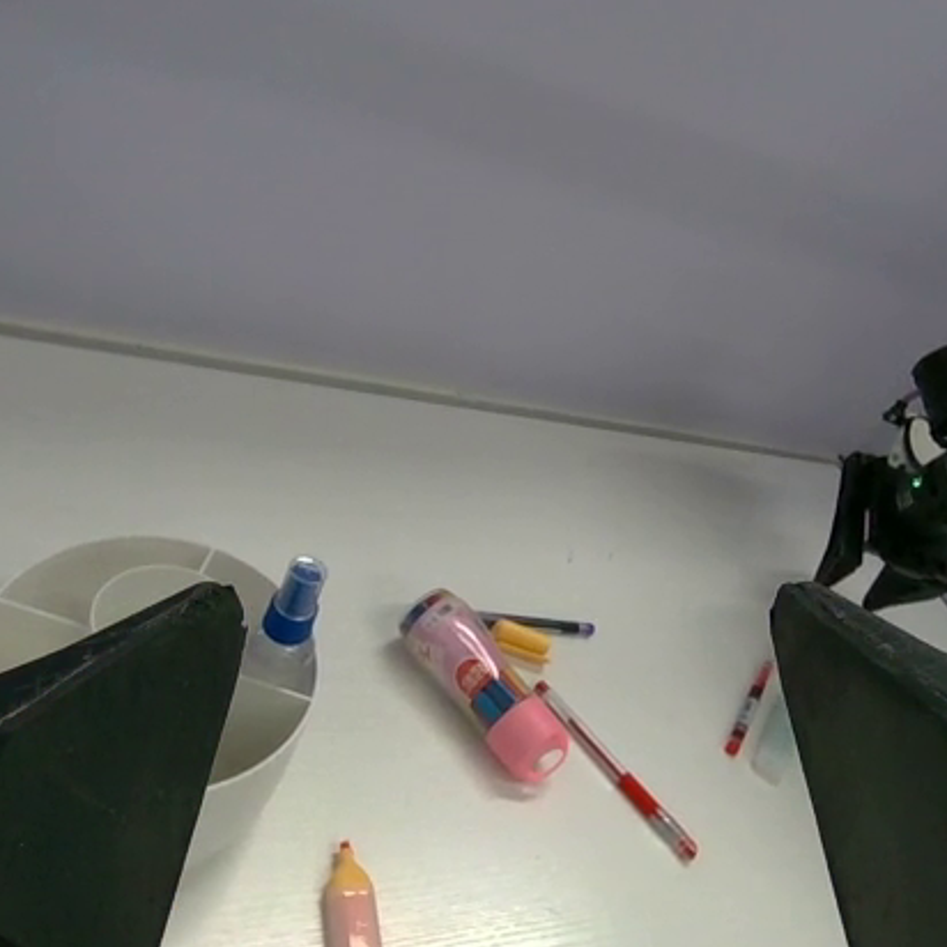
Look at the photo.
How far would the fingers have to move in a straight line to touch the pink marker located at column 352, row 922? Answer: 348 millimeters
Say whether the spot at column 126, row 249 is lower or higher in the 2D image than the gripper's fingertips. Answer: higher
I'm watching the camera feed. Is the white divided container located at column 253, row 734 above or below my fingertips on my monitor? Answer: below
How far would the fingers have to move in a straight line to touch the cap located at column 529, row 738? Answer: 401 millimeters
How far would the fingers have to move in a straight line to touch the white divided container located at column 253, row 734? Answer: 301 millimeters
